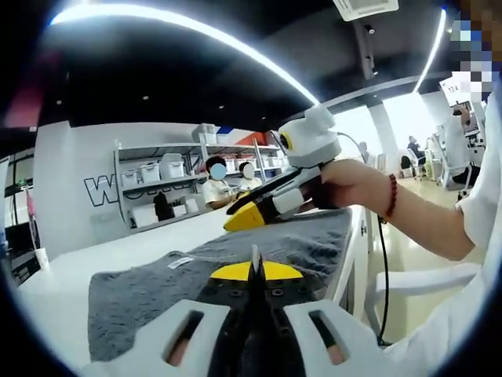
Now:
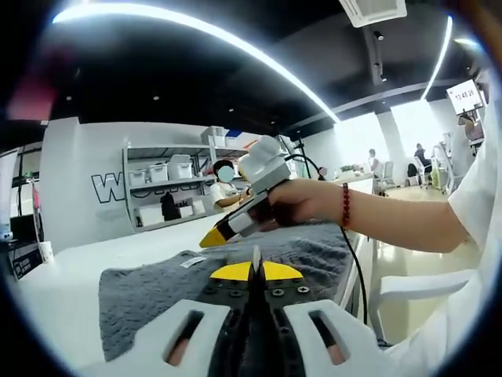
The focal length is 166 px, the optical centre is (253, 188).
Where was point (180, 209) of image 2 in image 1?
[174, 208]
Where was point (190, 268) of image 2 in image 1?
[177, 269]
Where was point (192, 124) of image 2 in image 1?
[183, 122]
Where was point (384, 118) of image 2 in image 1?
[376, 112]
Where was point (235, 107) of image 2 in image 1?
[226, 104]
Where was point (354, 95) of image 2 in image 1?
[346, 89]
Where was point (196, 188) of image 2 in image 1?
[188, 186]
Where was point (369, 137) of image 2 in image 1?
[360, 130]
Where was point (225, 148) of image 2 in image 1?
[216, 145]
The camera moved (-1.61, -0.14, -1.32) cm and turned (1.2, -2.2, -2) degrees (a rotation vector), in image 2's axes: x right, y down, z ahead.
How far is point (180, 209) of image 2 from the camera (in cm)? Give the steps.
Same point in image 1: (174, 208)
Lens distortion: too large to triangulate
Estimated depth ≈ 253.1 cm
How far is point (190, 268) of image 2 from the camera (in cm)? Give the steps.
Same point in image 1: (177, 269)
Lens distortion: too large to triangulate
Estimated depth ≈ 25.3 cm
